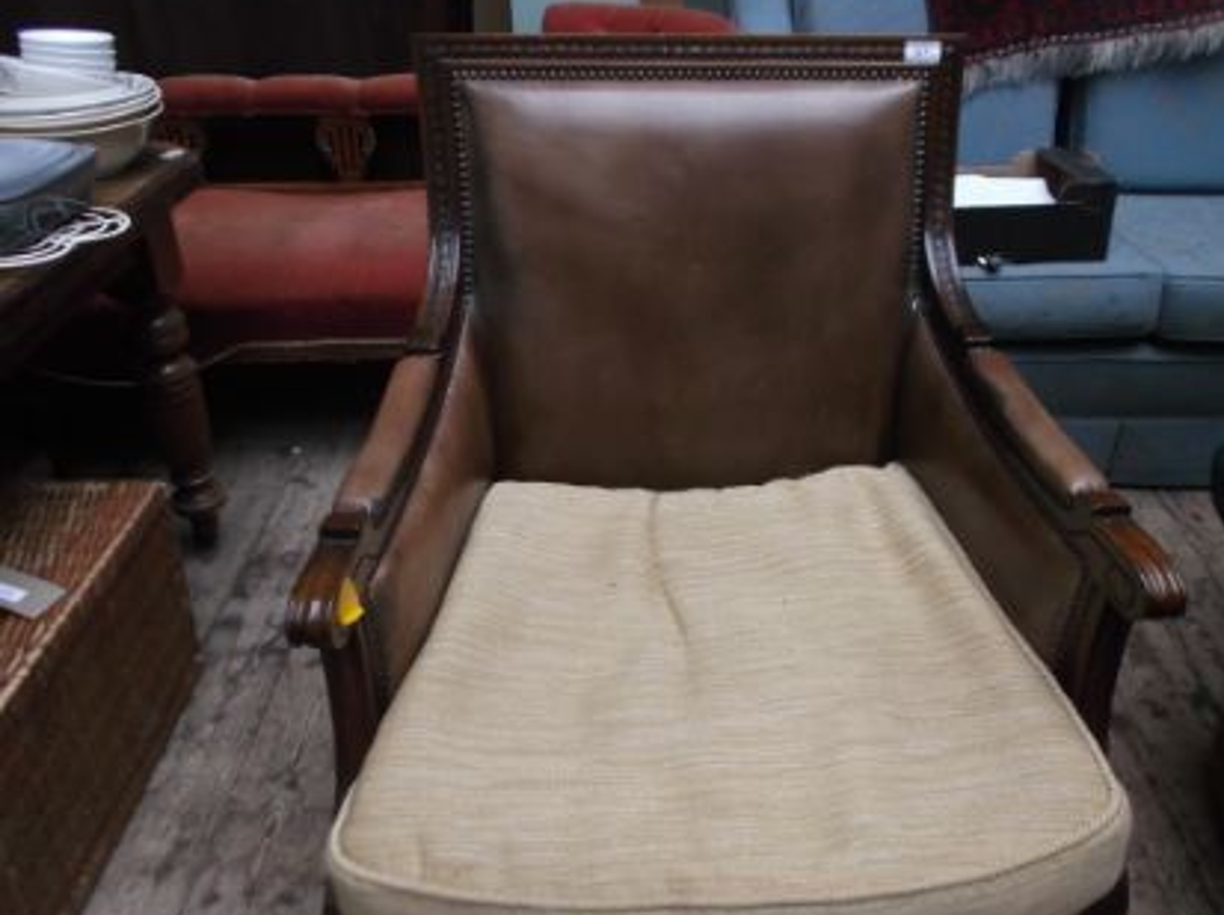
**Question:** I'd like the distance from the camera to the armchair at (715, 552).
**Answer:** roughly 1.45 metres

**Question:** Estimate how far the beige seat cushion at (721, 750) lies from the armchair at (715, 552) in the physical scene.
**Answer:** roughly 0.26 metres

**Question:** How far is the beige seat cushion at (721, 750) from me, looking through this camera?
**Answer:** roughly 1.24 metres

**Question:** What's the range from the camera to the spot at pixel (1101, 644)?
**Answer:** roughly 1.25 metres

**Question:** What depth would a depth sensor at the camera report for the spot at pixel (523, 712)?
**Answer:** roughly 1.27 metres

**Question:** What's the distance to the spot at pixel (869, 413) from the camera position?
**Answer:** roughly 1.57 metres

**Question:** Depth reading at the spot at pixel (238, 762)?
**Answer:** roughly 1.68 metres

